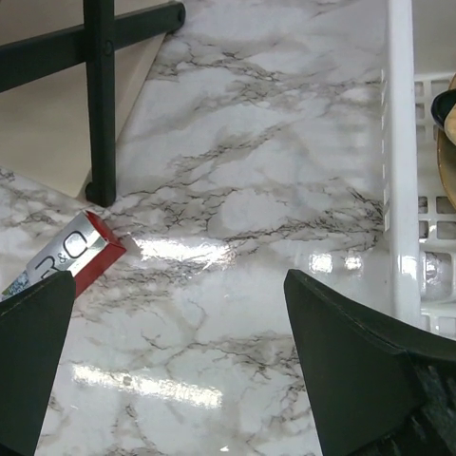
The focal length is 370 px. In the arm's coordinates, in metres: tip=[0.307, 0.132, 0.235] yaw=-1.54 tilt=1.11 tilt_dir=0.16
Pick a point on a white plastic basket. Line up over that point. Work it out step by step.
White plastic basket: at (442, 263)
Where the gripper would land: (246, 297)
Offset right in the picture ≈ 0.166 m
Offset up in the picture ≈ 0.024 m
Picture right, in the arm's axes = (cos(yaw), sin(yaw)) = (cos(-1.54), sin(-1.54)) = (0.031, -1.000)
Picture up, in the arm's axes = (-sin(yaw), cos(yaw)) = (1.000, 0.031)
Move = offset right × picture right + offset up × picture up = 0.166 × (0.031, -1.000) + 0.024 × (1.000, 0.031) = (0.029, -0.165) m
New position = tip + move = (0.307, 0.132) + (0.029, -0.165) = (0.336, -0.033) m
Length of the move = √(0.029² + (-0.165)²) = 0.168 m
Lined up to begin with (within 0.02 m)? 0.168 ≥ 0.02, so no
